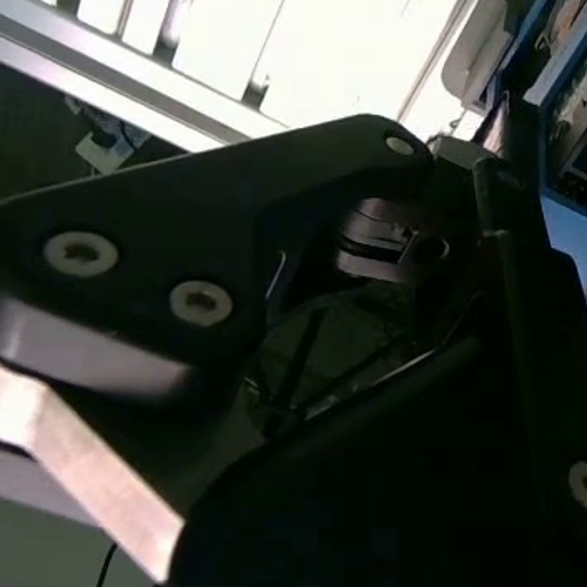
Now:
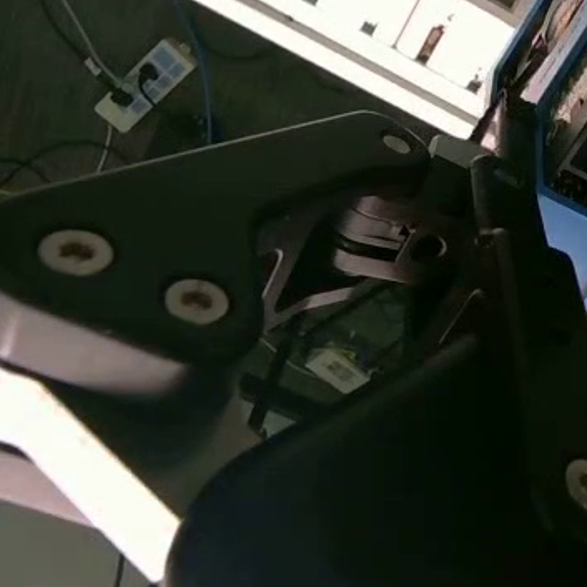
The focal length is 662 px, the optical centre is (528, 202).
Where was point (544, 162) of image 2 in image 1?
moved
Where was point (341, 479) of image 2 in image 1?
on the gripper
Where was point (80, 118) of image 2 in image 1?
[60, 162]
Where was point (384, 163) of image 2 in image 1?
on the gripper
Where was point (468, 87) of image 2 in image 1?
hidden
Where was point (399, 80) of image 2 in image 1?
hidden
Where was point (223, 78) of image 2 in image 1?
hidden
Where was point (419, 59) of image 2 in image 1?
hidden
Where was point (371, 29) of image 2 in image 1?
hidden
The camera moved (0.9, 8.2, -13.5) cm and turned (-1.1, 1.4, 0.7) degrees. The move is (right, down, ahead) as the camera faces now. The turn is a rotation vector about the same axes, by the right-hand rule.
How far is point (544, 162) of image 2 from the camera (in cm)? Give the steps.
Match in image 1: it moved, so can't triangulate
Estimated depth ≈ 13.4 cm
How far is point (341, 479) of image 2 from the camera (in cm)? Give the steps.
Match in image 1: it moves with the camera, so can't triangulate
Estimated depth ≈ 6.3 cm
